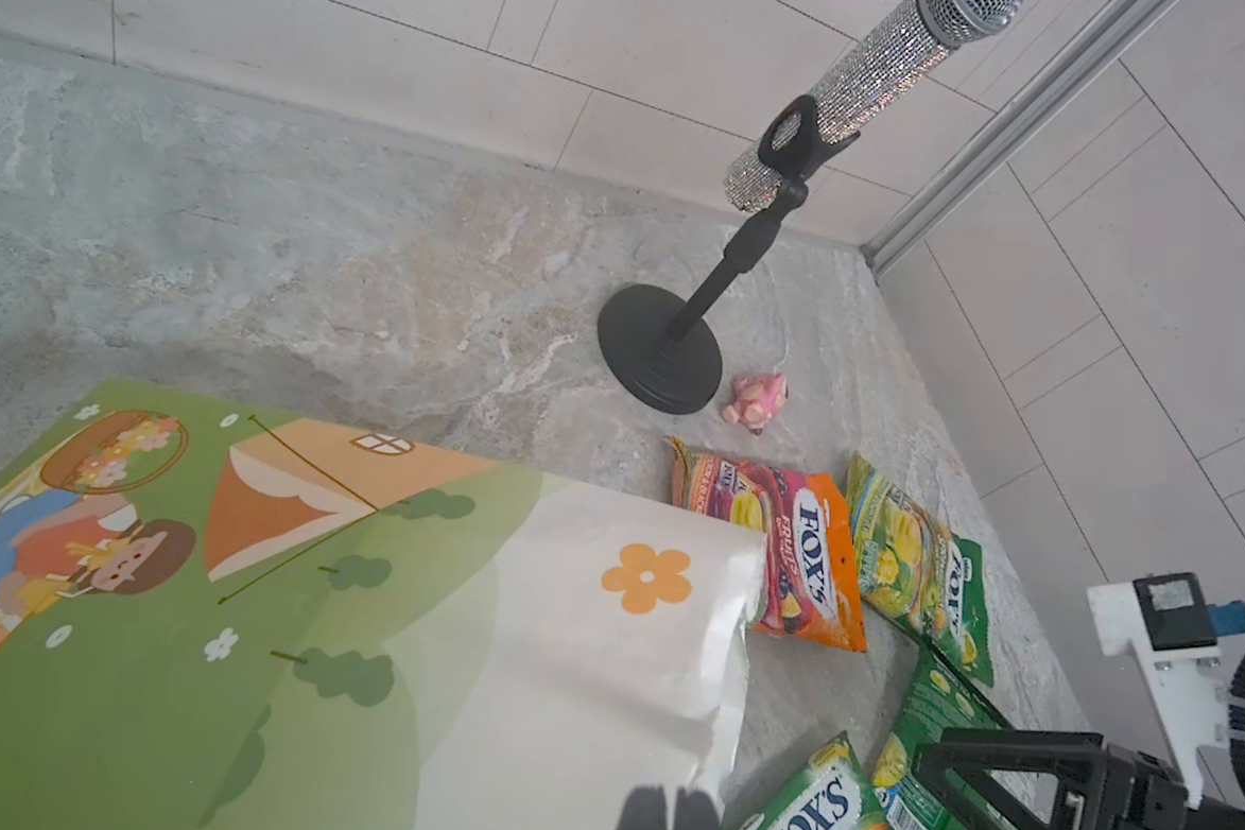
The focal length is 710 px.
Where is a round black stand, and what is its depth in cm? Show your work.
Location: (666, 370)
Opposite edges: (610, 299), (710, 400)
Apparent size = √((710 − 610)² + (400 − 299)²) = 142 px
Physical size ≈ 11.3 cm
Depth = focal length × physical size / apparent size = 710 × 11.3 / 142 = 56.5 cm
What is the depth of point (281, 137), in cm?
50.2
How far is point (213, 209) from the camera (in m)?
0.448
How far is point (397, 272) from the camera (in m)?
0.497
